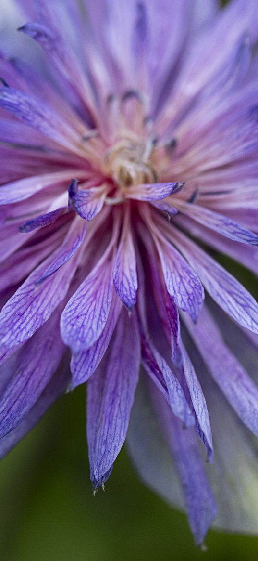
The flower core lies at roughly 10 cm from the camera.
